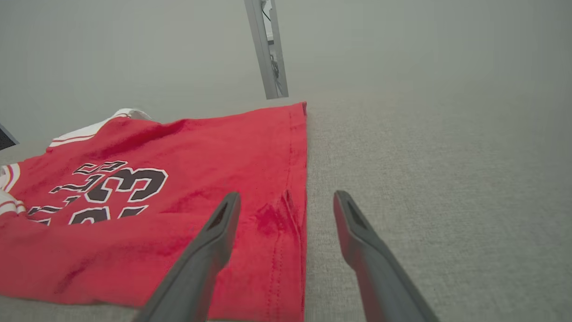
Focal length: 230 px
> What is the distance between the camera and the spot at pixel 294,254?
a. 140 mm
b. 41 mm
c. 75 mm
a
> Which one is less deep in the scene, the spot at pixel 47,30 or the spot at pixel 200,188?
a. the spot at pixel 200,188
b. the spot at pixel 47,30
a
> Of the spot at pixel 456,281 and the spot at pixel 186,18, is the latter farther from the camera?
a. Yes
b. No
a
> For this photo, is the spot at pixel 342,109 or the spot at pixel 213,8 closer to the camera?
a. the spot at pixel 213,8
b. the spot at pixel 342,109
b
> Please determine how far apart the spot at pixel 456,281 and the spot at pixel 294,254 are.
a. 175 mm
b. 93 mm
b
